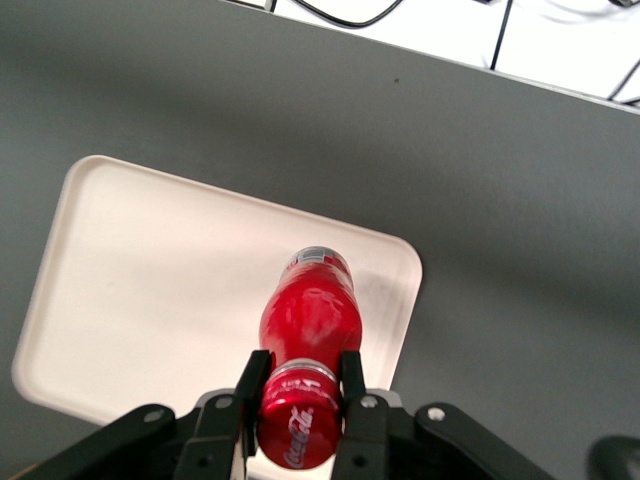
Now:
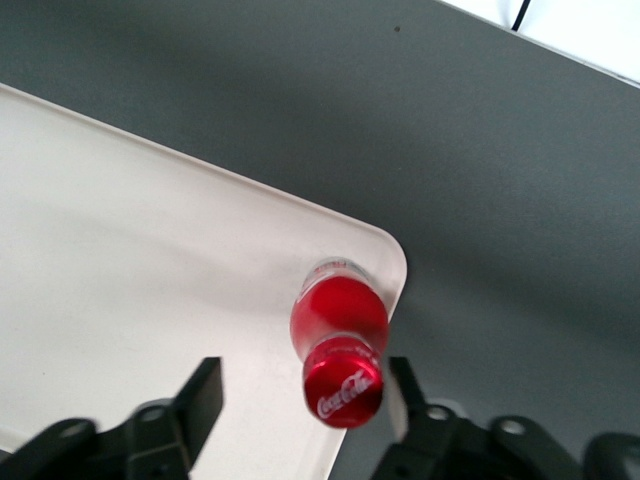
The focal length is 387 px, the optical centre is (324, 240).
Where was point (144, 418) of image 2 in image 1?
on the gripper
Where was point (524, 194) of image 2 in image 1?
[514, 200]
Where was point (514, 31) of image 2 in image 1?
[492, 70]
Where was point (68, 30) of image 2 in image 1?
[150, 111]
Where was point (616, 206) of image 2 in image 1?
[595, 202]
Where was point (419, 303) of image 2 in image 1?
[436, 296]
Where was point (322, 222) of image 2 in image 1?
[351, 237]
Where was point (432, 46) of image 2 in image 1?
[426, 90]
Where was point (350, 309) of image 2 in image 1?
moved
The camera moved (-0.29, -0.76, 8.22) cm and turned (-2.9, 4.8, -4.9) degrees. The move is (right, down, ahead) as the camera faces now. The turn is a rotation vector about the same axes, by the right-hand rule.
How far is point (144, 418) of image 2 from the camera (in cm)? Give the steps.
Match in image 1: it moves with the camera, so can't triangulate
Estimated depth ≈ 10.1 cm
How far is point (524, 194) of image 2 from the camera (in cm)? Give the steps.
Match in image 1: (514, 200)
Lens distortion: small
Without the rotation = (514, 200) rotated by (2.9, -4.8, 4.9) degrees = (480, 196)
Disparity in x = 480 − 524 = -44 px
Pixels from centre = 480 − 324 = 156 px
Depth = (focal length × move right − pixels from centre × move ahead) / disparity = (387 × (-0.29) − 156 × 8.22) / (-44) = (-112.23 − 1282.32) / (-44) = -1394.55 / (-44) = 31.7 cm
